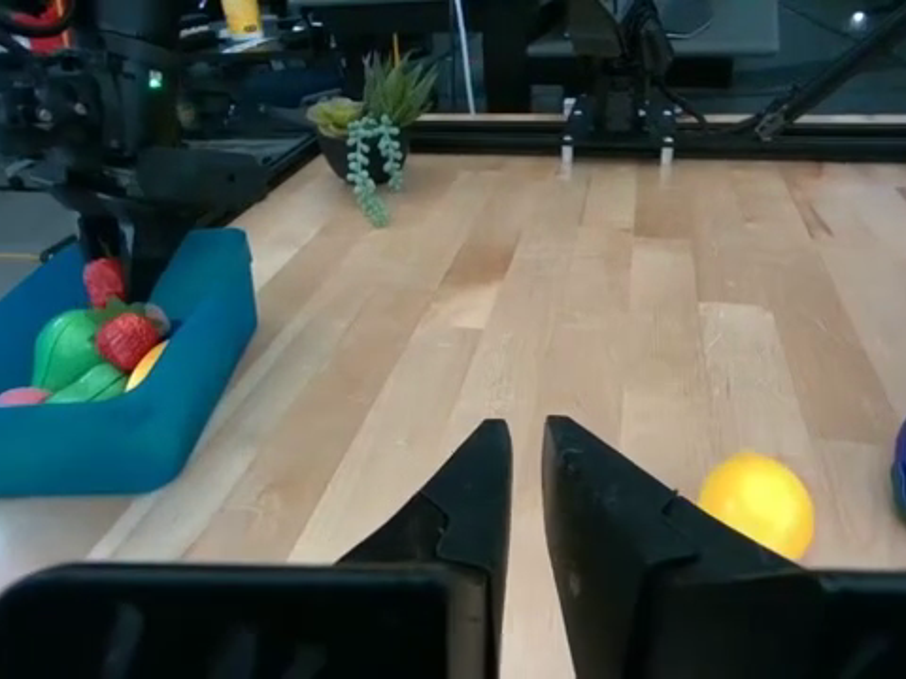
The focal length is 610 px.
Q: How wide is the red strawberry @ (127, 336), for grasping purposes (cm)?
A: around 3.1 cm
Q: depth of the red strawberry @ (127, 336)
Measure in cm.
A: around 34.8 cm
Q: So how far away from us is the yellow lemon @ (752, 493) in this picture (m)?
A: around 0.240 m
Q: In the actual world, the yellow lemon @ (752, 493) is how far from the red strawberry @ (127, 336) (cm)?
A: around 33.0 cm
